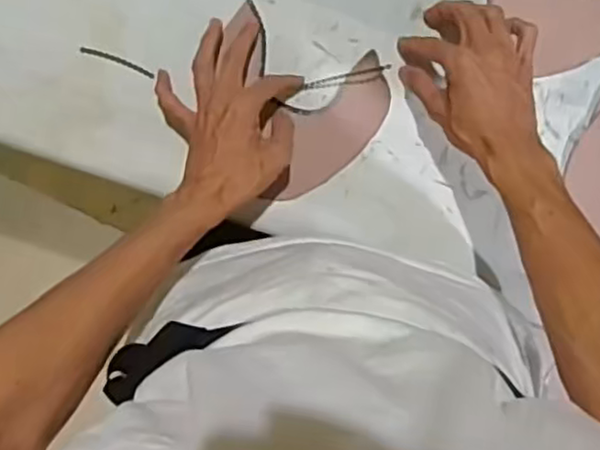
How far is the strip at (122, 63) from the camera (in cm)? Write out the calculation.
Edge pixels: (80, 47), (155, 75)
Actual size ≈ 7.4 cm
Size in the image = √((155 − 80)² + (75 − 47)²) = 80 px
Focal length ≈ 680 px
Depth = focal length × actual size ÷ size in the image = 680 × 7.4 ÷ 80 = 62.9 cm
